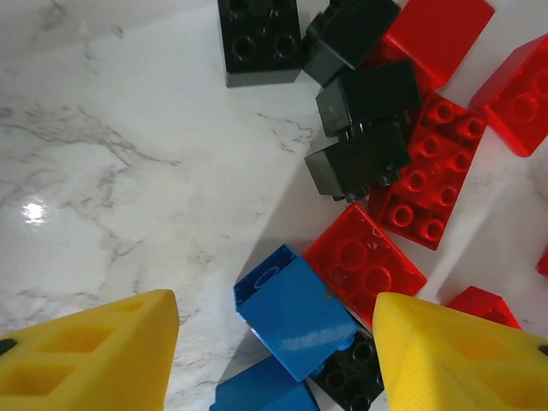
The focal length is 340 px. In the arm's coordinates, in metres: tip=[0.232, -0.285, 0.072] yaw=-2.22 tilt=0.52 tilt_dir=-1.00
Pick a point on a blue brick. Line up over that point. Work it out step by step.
Blue brick: pixel (295, 312)
Going straight down, the gripper lands at: (260, 280)
Gap right in the image ≈ 0.013 m
Gap up in the image ≈ -0.013 m
Image right, in the arm's axes = (cos(yaw), sin(yaw)) = (cos(-2.22), sin(-2.22)) = (-0.605, -0.797)
Image up, in the arm's axes = (-sin(yaw), cos(yaw)) = (0.797, -0.605)
Move = gap right * image right + gap up * image up = 0.013 * (-0.605, -0.797) + (-0.013) * (0.797, -0.605) = (-0.018, -0.002) m
Target = tip + move = (0.232, -0.285) + (-0.018, -0.002) = (0.214, -0.287) m
Length of the move = sqrt((-0.018)^2 + (-0.002)^2) = 0.018 m
Lined up before moving (within 0.02 m)? 0.018 < 0.02, so yes
